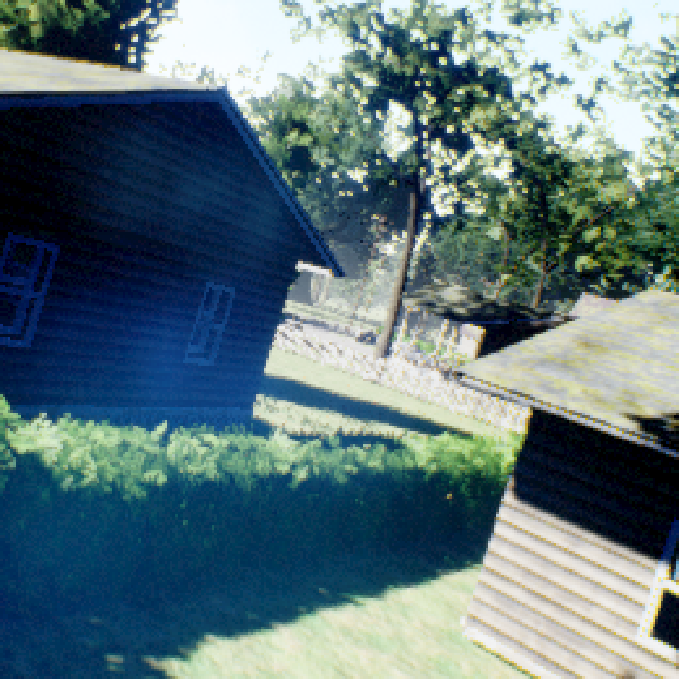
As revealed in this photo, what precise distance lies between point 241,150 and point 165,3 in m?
14.3

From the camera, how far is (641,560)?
37.2 feet

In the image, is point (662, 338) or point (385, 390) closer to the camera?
point (662, 338)

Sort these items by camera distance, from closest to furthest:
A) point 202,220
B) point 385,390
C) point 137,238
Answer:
point 137,238, point 202,220, point 385,390

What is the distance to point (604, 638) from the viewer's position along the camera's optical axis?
37.6ft

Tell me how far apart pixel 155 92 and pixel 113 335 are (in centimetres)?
412

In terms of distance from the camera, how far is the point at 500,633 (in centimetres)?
1220

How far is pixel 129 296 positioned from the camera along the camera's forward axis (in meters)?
13.6

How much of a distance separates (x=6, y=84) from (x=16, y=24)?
1666 cm

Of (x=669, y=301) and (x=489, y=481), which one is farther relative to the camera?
(x=489, y=481)

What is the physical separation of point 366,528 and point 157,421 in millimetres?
4385

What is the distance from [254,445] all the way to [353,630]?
271cm

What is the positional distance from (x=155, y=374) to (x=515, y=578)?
6857mm

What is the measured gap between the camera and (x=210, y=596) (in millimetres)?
10662

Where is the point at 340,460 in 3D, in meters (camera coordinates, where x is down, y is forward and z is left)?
(1.81, 13.17, 0.09)

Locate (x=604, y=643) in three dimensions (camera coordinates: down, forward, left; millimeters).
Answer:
(3772, 11462, -3210)

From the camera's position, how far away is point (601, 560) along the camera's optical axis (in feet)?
38.0

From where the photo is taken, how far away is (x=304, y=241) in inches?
711

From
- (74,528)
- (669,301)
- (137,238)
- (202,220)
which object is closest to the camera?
(74,528)

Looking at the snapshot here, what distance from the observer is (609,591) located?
453 inches

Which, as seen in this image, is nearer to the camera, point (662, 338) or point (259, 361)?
point (662, 338)

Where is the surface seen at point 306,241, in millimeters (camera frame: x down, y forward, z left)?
(-2172, 17985, 825)

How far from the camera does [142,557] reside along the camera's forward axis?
1002cm
